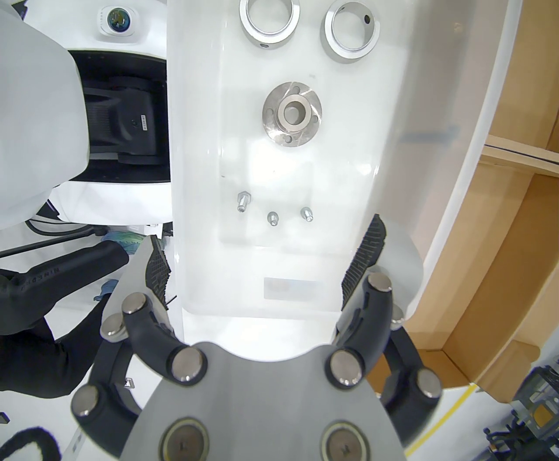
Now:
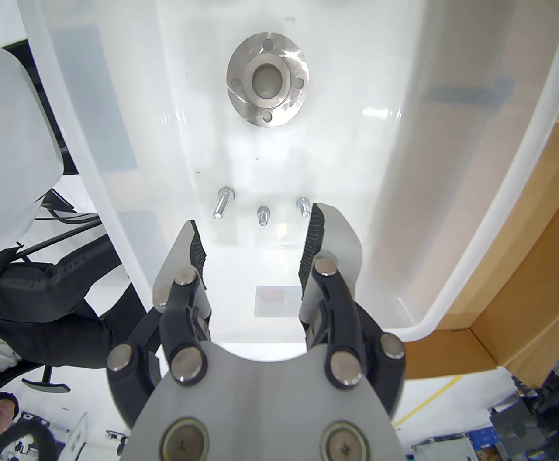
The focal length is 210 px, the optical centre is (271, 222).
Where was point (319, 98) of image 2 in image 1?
[326, 132]
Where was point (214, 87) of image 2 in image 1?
[250, 113]
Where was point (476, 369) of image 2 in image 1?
[451, 386]
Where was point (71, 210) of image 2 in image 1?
[55, 217]
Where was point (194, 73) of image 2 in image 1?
[237, 101]
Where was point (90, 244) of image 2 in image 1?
[63, 257]
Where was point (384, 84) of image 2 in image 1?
[372, 128]
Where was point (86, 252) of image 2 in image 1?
[60, 262]
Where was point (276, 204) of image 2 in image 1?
[283, 211]
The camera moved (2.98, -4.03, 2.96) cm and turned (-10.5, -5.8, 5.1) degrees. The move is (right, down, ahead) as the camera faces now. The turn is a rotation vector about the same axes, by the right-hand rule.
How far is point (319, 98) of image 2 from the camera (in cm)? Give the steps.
Match in image 1: (326, 132)
Lens distortion: small
With the camera's turn undone = (326, 132) rotated by (10.5, 5.8, -5.1) degrees = (345, 71)
Disparity in y = 71 - 98 = -27 px
Pixels from centre = 71 - 222 = -151 px
Depth = (focal length × move down - pixels from centre × move ahead) / disparity = (210 × (-4.03) - (-151) × 2.96) / (-27) = (-846.3 - (-446.96)) / (-27) = -399.34 / (-27) = 14.8 cm
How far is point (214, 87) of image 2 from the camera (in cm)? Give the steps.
Match in image 1: (250, 113)
Lens distortion: small
With the camera's turn undone = (250, 113) rotated by (10.5, 5.8, -5.1) degrees = (258, 61)
Disparity in x = 258 - 214 = 44 px
Pixels from centre = 258 - 271 = -13 px
Depth = (focal length × move right - pixels from centre × move ahead) / disparity = (210 × 2.98 - (-13) × 2.96) / 44 = (625.8 - (-38.48)) / 44 = 664.28 / 44 = 15.1 cm
